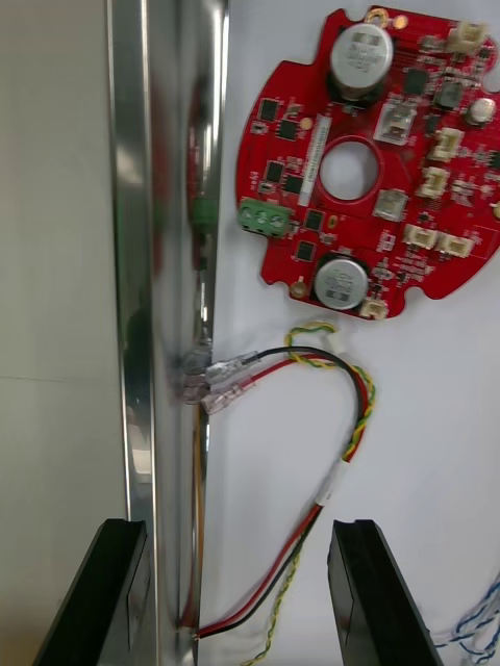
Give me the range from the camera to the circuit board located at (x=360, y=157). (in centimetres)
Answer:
The circuit board located at (x=360, y=157) sits about 13.6 centimetres away.
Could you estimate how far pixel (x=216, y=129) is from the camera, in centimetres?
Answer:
It's roughly 13.5 centimetres from the lens.
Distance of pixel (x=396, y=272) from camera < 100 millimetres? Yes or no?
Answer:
no
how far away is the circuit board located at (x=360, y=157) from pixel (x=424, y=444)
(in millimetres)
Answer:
Best guess: 116 millimetres.
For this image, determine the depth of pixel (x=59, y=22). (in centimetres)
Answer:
Estimated at 12.9 centimetres.
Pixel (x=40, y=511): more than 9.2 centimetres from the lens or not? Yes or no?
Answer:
yes
